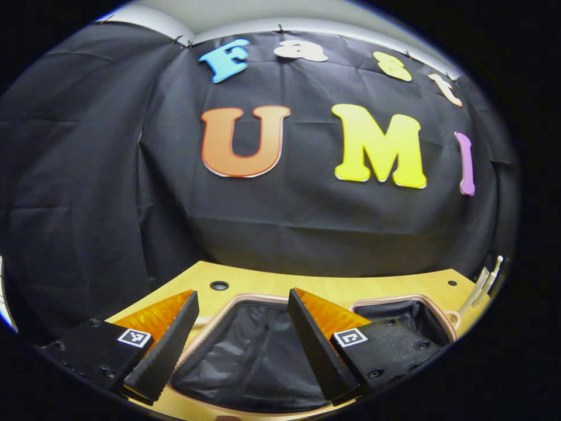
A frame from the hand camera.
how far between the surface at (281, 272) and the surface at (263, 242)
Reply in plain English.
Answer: I'd say 13.0cm.
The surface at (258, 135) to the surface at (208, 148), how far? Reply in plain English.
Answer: Looks like 16.9cm.
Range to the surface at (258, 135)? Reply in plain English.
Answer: About 53.7cm.
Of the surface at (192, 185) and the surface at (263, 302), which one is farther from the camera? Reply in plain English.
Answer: the surface at (192, 185)
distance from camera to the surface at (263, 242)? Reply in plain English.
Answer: I'd estimate 54.7cm.
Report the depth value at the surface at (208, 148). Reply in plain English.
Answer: 54.6cm, roughly.
